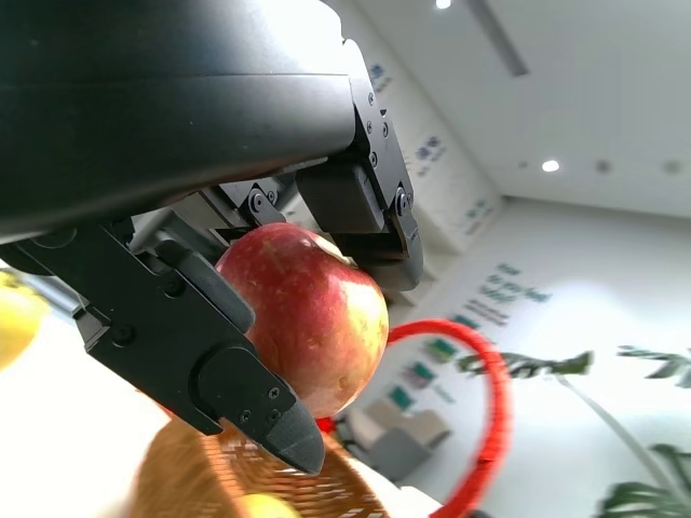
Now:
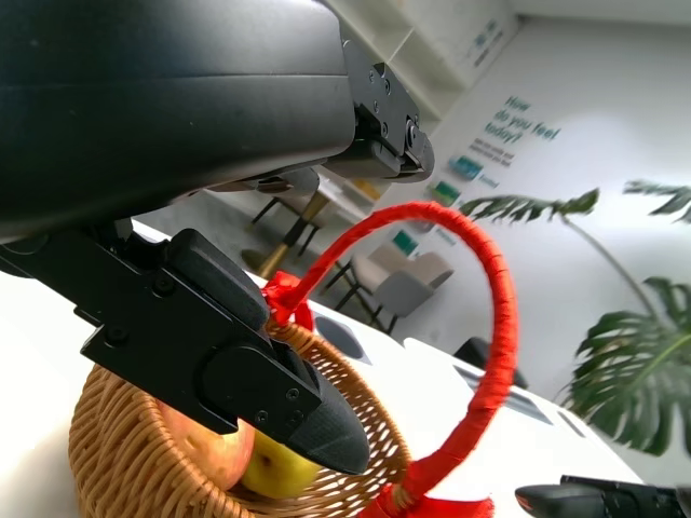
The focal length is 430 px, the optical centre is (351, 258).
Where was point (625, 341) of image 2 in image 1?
[643, 517]
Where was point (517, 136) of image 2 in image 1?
[511, 298]
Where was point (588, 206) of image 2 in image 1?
[583, 367]
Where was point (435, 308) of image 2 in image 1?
[433, 473]
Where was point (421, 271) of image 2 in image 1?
[418, 429]
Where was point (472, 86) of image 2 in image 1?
[466, 252]
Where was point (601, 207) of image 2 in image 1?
[596, 370]
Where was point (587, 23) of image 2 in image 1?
[565, 205]
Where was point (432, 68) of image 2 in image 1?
[429, 234]
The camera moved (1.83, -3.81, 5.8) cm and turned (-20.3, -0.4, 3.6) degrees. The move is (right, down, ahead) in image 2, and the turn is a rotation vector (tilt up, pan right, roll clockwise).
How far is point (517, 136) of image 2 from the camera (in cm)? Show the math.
Same point in image 1: (511, 298)
Lens distortion: small
With the camera's turn undone = (511, 298) rotated by (20.3, 0.4, -3.6) degrees = (517, 132)
Parallax in y = 132 − 136 = -4 px, too small to triangulate
Estimated depth ≈ 341.0 cm
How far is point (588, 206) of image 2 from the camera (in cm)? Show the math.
Same point in image 1: (583, 367)
Lens distortion: small
With the camera's turn undone = (583, 367) rotated by (20.3, 0.4, -3.6) degrees = (584, 198)
Parallax in y = 198 − 206 = -8 px, too small to triangulate
Estimated depth ≈ 184.3 cm
